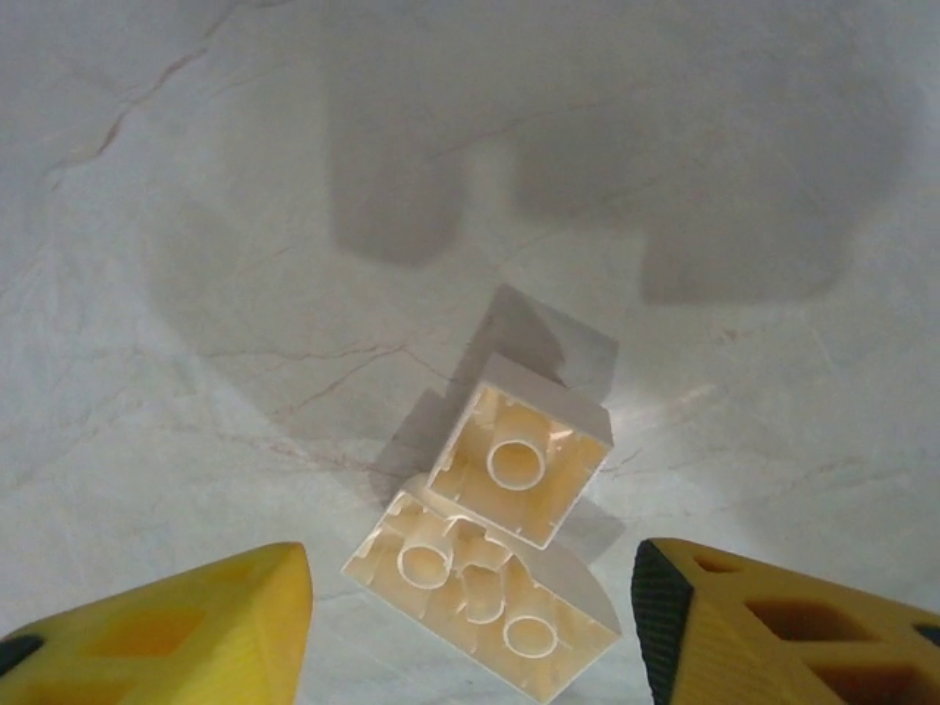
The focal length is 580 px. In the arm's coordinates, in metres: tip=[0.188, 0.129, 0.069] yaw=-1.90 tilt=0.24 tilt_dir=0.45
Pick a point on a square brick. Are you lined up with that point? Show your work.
Square brick: at (526, 453)
Spot straight below the gripper: (500, 461)
Offset right in the image ≈ 0.005 m
Offset up in the image ≈ 0.001 m
Image right, in the arm's axes = (cos(yaw), sin(yaw)) = (cos(-1.90), sin(-1.90)) = (-0.323, -0.946)
Image up, in the arm's axes = (-sin(yaw), cos(yaw)) = (0.946, -0.323)
Move = offset right × image right + offset up × image up = 0.005 × (-0.323, -0.946) + 0.001 × (0.946, -0.323) = (-0.001, -0.005) m
Target = tip + move = (0.188, 0.129) + (-0.001, -0.005) = (0.187, 0.124) m
Length of the move = √((-0.001)² + (-0.005)²) = 0.005 m
Lined up (within 0.02 m)? 0.005 < 0.02, so yes
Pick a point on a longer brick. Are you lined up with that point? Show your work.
Longer brick: at (486, 608)
Spot straight below the gripper: (500, 461)
Offset right in the image ≈ -0.003 m
Offset up in the image ≈ -0.042 m
Image right, in the arm's axes = (cos(yaw), sin(yaw)) = (cos(-1.90), sin(-1.90)) = (-0.323, -0.946)
Image up, in the arm's axes = (-sin(yaw), cos(yaw)) = (0.946, -0.323)
Move = offset right × image right + offset up × image up = -0.003 × (-0.323, -0.946) + (-0.042) × (0.946, -0.323) = (-0.039, 0.016) m
Target = tip + move = (0.188, 0.129) + (-0.039, 0.016) = (0.149, 0.145) m
Length of the move = √((-0.039)² + 0.016²) = 0.042 m
Lined up (within 0.02 m)? 0.042 ≥ 0.02, so no
